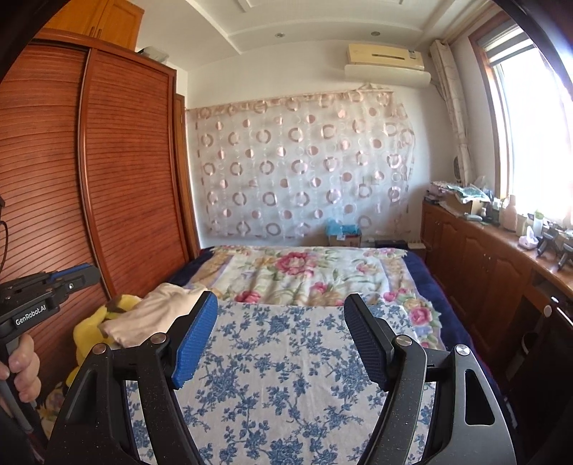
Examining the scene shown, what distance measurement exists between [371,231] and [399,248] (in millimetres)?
342

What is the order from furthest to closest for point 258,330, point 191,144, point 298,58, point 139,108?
point 191,144, point 298,58, point 139,108, point 258,330

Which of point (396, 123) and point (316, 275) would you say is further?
point (396, 123)

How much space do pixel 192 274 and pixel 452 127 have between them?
2502 millimetres

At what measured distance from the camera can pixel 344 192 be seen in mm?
2093

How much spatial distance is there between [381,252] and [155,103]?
1.802 m

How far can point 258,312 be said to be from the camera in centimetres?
52.7

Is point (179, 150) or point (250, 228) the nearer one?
point (179, 150)

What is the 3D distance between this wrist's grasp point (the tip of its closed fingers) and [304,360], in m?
0.311

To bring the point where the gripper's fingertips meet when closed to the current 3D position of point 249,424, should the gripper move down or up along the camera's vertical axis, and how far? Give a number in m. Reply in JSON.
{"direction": "down", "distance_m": 0.245}

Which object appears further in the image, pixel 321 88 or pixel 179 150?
pixel 321 88

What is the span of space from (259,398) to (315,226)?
79.99 inches

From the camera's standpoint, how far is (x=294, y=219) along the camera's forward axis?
89.03 inches

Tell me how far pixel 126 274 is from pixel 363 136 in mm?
2178

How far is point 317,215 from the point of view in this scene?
2.210 metres

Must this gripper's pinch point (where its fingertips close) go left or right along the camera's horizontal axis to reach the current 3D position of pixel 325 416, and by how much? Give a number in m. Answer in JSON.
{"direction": "right", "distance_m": 0.068}

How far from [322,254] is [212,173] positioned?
5.001ft

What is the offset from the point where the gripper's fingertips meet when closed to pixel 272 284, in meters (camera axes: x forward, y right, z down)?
(1.034, -0.039, 0.213)

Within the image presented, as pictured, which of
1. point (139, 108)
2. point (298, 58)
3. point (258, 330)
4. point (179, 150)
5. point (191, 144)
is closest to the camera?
point (258, 330)

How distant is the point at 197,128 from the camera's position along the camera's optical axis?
2124 millimetres

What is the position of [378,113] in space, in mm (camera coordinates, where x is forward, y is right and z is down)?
(1745, 956, -1202)

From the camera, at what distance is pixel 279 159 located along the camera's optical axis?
209.4cm

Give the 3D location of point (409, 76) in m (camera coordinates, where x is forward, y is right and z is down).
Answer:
(1.404, 1.238, -1.530)

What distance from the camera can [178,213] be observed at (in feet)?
4.586

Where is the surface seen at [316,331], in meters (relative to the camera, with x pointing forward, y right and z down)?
(0.444, 0.078, 0.204)

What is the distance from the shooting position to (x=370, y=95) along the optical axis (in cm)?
169.8

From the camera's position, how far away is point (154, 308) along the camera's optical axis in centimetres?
48.4
